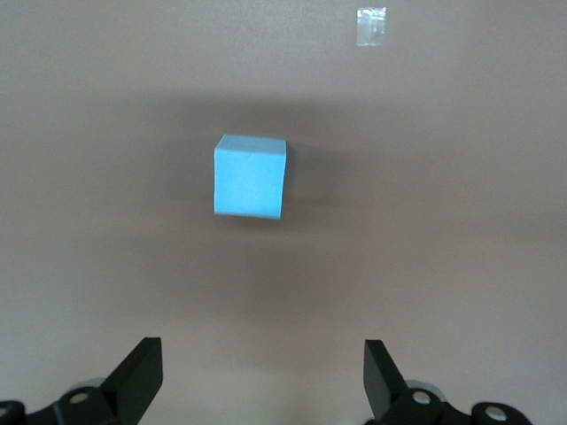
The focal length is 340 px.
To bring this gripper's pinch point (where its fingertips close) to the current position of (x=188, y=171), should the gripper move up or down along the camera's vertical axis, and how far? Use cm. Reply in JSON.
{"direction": "up", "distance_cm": 11.0}

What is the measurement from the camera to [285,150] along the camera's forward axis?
32.1 cm

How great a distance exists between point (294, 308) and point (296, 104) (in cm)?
25.0

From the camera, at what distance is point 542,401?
1.705 feet

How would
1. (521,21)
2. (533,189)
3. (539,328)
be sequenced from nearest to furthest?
(521,21) → (533,189) → (539,328)

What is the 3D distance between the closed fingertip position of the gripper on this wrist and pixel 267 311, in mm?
283

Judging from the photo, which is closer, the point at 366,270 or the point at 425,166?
the point at 425,166

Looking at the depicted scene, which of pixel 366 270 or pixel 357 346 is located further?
pixel 357 346

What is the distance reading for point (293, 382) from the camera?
49.9 centimetres

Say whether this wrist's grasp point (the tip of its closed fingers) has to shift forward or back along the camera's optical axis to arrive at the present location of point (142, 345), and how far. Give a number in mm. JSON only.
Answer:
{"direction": "back", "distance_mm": 25}

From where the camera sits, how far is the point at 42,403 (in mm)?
512

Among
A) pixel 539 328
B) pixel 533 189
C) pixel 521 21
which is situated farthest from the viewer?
pixel 539 328

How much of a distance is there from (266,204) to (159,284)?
19.5cm

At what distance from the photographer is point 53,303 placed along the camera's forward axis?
0.432 metres

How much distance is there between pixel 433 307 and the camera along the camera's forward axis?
44.1cm

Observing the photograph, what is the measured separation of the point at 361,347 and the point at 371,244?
6.39 inches

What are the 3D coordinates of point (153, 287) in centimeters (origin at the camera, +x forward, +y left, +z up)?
(42.3, 16.4, -8.8)

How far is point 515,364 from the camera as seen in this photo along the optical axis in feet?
1.596

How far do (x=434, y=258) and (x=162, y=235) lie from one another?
32.1 cm

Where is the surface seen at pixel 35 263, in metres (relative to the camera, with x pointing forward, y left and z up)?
(0.406, 0.299, -0.056)

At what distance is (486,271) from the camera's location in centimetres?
41.8

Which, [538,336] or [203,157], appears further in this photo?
[538,336]

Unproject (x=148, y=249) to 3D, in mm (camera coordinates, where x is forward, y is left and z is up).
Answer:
(400, 161, -38)

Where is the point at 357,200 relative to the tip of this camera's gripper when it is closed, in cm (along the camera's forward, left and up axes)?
(21.2, -8.8, 8.0)

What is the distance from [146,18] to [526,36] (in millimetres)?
341

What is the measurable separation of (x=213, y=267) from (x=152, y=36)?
0.818 ft

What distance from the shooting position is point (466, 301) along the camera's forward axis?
437 mm
